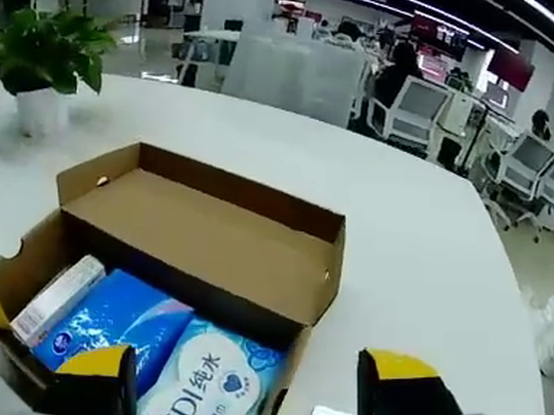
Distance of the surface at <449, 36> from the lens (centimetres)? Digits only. 237.8
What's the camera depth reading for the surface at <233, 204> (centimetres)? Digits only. 39.0
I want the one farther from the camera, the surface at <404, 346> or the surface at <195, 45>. surface at <195, 45>
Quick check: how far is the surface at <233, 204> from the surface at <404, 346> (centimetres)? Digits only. 29.2
